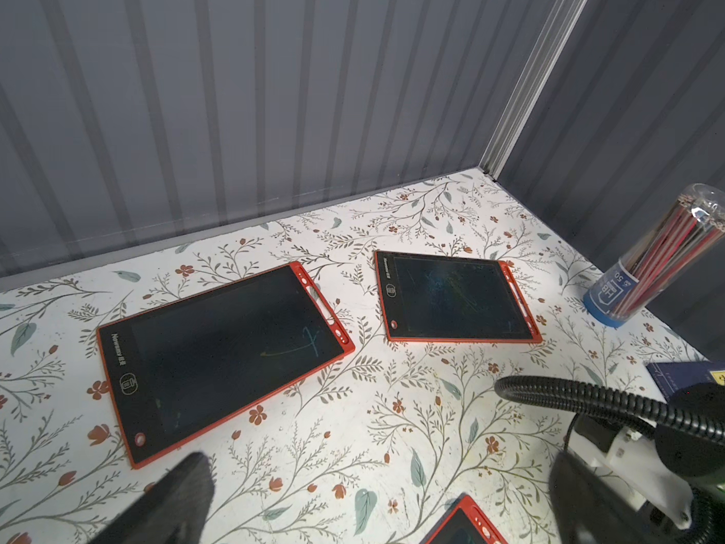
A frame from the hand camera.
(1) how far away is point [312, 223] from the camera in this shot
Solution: About 52.5 centimetres
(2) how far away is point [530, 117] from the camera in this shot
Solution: About 69.9 centimetres
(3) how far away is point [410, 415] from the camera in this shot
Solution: About 36.5 centimetres
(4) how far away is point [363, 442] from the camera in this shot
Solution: About 33.9 centimetres
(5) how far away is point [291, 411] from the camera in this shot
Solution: About 34.5 centimetres
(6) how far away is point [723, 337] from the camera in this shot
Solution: About 53.4 centimetres
